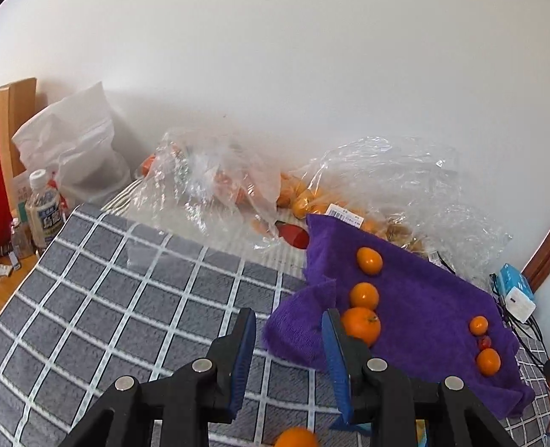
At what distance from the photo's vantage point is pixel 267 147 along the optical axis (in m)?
0.458

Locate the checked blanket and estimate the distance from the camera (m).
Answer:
(122, 315), 0.186 m

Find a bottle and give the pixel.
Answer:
[41,208]

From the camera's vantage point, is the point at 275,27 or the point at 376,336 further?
the point at 275,27

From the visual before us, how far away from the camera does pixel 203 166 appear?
1.039 ft

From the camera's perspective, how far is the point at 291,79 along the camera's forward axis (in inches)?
15.67

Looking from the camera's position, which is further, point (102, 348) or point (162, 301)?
point (162, 301)

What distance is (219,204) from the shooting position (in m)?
0.305

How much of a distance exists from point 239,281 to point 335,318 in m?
0.167

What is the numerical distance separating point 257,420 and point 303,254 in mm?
217

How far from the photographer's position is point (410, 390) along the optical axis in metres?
0.055

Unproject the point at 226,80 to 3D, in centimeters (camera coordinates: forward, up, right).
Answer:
(41.1, 25.5, -8.8)

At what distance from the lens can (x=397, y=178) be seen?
410mm

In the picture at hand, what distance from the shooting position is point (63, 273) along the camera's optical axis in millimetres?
191

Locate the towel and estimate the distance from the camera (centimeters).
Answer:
(420, 315), 29.1 centimeters

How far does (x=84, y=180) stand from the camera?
365mm

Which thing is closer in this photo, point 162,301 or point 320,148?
point 162,301

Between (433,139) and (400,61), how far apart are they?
0.512ft

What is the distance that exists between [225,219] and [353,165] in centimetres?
23.2

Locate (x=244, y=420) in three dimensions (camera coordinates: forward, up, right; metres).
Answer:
(0.146, -0.138, -0.024)
